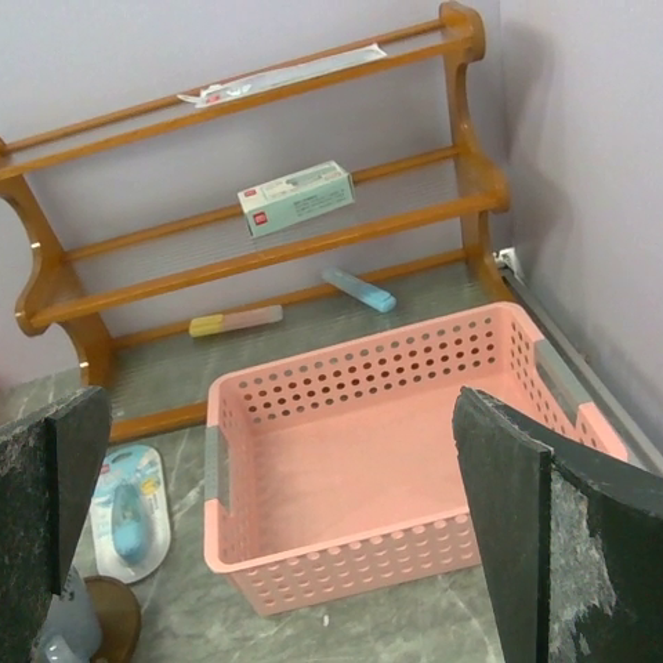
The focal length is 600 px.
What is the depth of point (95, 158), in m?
0.652
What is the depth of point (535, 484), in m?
0.097
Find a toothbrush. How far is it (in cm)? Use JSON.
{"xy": [375, 297], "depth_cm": 69.4}
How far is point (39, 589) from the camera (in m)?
0.111
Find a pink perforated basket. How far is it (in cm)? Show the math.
Position in the image: (337, 521)
Opposite edges: (370, 336), (434, 573)
Apparent size = √((434 - 370)² + (573 - 336)²) = 245 px
Actual size ≈ 21.5 cm
Depth = focal length × actual size / apparent size = 600 × 21.5 / 245 = 52.7 cm
